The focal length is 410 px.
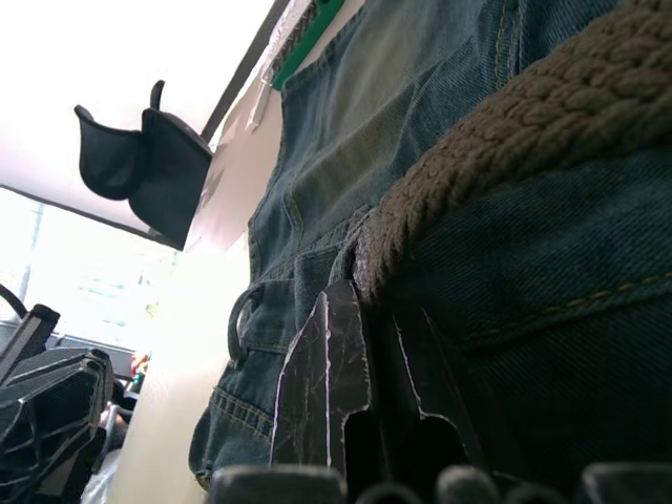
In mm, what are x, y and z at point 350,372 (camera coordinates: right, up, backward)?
(2, -18, -61)

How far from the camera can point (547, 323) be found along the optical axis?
84mm

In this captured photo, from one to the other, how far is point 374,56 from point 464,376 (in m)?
0.262

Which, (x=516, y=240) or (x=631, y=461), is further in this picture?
(x=516, y=240)

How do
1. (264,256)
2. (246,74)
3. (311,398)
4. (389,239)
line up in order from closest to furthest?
(311,398) → (389,239) → (264,256) → (246,74)

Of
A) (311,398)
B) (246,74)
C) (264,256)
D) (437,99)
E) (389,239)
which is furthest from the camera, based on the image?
(246,74)

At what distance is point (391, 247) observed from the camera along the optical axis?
0.263ft

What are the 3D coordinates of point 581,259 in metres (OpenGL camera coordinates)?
(0.049, -0.002, -0.083)

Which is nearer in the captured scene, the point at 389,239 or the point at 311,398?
the point at 311,398

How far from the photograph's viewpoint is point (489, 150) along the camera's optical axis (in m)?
0.069

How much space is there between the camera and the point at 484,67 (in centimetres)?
14.1

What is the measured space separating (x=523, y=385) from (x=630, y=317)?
0.025 meters

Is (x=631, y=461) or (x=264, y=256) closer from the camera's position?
(x=631, y=461)

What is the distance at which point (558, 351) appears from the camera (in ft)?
0.270

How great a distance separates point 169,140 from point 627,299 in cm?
95.9

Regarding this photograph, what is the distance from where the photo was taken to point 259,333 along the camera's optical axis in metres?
0.211

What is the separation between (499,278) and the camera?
0.095 metres

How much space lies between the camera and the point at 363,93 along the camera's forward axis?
272 mm

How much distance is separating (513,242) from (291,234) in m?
0.199

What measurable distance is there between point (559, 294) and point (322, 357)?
5.2cm

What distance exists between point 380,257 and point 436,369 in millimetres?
26

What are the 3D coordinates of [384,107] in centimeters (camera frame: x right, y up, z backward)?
(2.5, 7.8, -22.5)

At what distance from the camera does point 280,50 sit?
1.547ft
